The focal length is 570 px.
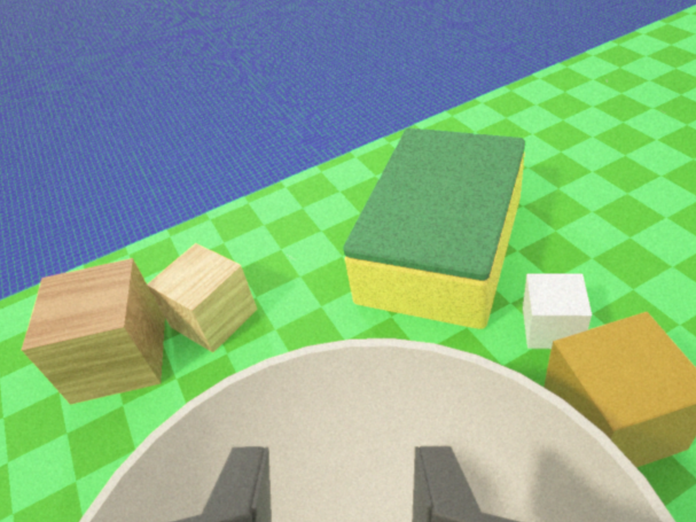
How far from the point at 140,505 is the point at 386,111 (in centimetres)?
195.2

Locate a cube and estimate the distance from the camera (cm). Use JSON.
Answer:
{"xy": [554, 308], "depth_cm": 24.6}

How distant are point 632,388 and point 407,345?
0.262 ft

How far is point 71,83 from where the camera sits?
254.5 cm

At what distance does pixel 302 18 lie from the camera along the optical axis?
8.910 feet

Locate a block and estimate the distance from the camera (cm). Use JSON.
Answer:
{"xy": [632, 387], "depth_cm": 19.8}

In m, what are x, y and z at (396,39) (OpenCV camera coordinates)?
(0.204, -0.936, 2.426)

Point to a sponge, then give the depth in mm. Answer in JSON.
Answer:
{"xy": [437, 226], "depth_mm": 268}

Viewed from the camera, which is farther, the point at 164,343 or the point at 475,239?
the point at 164,343

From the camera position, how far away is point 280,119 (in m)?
2.08

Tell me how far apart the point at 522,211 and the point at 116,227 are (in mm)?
1645

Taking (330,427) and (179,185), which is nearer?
(330,427)

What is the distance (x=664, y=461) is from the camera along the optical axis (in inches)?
8.56

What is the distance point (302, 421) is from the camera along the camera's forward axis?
0.21 meters

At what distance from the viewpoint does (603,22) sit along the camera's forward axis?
7.508 ft

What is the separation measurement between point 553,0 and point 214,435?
2754 millimetres

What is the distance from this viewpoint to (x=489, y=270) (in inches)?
9.64

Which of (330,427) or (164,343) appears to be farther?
(164,343)

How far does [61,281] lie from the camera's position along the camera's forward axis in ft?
0.89

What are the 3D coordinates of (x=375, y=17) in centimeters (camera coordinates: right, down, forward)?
(12.6, -110.8, 261.3)
